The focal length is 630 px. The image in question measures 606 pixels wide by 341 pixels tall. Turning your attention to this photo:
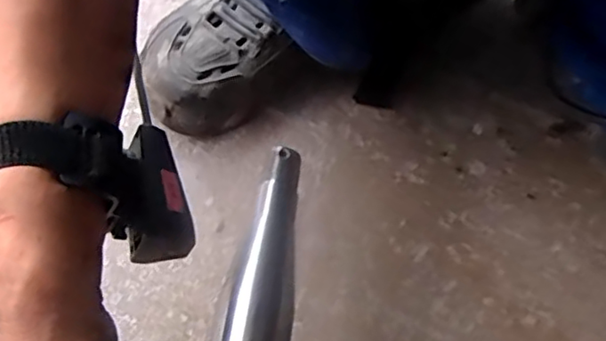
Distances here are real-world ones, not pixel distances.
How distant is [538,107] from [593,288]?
0.514ft

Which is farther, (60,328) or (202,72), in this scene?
(202,72)

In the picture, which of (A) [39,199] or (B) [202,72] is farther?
(B) [202,72]

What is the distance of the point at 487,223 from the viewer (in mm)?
509

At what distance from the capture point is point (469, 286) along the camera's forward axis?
483 mm

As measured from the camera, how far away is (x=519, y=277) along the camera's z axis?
49.3 cm

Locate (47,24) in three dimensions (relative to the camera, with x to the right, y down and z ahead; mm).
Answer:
(-114, -65, 266)

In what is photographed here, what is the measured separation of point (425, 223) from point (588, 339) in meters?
0.135

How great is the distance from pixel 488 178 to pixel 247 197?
19.2 cm

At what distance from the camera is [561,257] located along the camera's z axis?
50.5cm

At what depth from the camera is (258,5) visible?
0.499 m

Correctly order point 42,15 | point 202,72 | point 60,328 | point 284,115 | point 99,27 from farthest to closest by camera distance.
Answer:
1. point 284,115
2. point 202,72
3. point 99,27
4. point 42,15
5. point 60,328

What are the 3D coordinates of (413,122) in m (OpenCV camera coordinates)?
(0.088, -0.040, 0.538)

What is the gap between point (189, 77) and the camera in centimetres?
46.7

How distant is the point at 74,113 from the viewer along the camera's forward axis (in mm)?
273

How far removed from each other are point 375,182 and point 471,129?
0.319 ft

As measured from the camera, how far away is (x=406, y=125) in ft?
1.760

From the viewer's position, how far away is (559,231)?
0.515 meters

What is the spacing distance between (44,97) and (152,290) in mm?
211

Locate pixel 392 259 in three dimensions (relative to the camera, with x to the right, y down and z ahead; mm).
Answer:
(65, 67, 486)

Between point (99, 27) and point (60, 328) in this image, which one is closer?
point (60, 328)

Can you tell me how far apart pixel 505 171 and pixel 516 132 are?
41mm

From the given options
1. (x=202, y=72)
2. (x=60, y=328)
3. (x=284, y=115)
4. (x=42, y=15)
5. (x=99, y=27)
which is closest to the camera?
(x=60, y=328)
